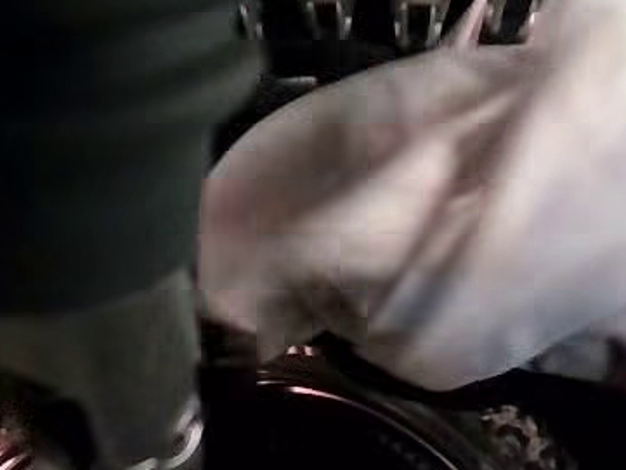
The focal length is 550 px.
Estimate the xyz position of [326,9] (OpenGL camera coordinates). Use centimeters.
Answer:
(0.4, 5.8, -14.1)

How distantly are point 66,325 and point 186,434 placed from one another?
30 millimetres

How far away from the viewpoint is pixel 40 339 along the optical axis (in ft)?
0.211

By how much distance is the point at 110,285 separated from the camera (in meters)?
0.062

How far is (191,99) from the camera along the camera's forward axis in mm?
56

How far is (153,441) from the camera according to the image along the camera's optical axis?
7.9cm

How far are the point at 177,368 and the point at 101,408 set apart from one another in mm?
10

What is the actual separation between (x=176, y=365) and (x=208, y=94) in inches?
1.47

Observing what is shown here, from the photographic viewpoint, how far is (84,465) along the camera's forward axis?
78 mm

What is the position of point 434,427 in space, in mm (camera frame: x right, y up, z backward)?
(111, -175, -495)

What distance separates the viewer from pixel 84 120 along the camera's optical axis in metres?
0.051

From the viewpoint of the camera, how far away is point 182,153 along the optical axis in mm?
59

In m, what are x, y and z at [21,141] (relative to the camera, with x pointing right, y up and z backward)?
(-0.026, 0.008, -0.051)

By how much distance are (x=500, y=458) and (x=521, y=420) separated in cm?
4.0

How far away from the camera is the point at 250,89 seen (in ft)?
0.216

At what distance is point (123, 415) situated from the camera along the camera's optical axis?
0.074 meters
